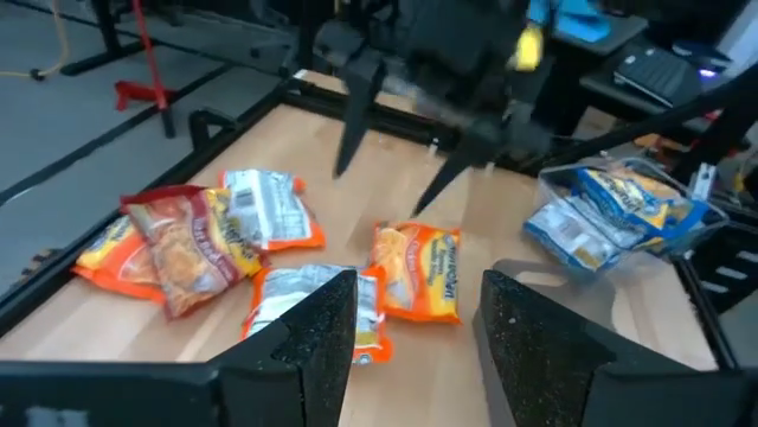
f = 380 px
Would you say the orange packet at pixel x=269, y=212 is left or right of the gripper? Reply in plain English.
The lateral correction needed for the orange packet at pixel x=269, y=212 is to the left.
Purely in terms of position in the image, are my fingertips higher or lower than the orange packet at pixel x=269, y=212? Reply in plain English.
The fingertips are lower in the image.
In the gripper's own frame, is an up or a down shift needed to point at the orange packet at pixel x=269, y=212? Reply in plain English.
In the gripper frame, pointing straight at the orange packet at pixel x=269, y=212 requires the gripper to move down.
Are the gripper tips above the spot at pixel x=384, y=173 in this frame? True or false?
False.
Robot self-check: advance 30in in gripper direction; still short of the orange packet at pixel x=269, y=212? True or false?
False.
